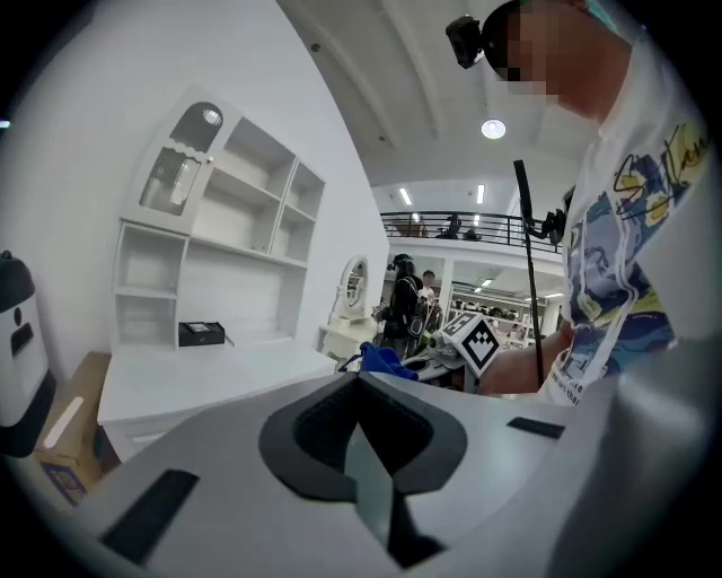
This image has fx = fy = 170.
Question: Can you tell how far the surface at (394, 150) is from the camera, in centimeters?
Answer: Depth: 419.7 centimeters.

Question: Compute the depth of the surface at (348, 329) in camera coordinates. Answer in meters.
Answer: 1.696 meters or so.

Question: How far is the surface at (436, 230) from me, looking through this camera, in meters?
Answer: Its depth is about 4.416 meters.

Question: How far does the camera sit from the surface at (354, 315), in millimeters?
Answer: About 2009 millimeters.

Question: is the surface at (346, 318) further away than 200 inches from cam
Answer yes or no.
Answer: No.

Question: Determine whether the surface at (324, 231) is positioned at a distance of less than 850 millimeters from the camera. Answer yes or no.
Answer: No.

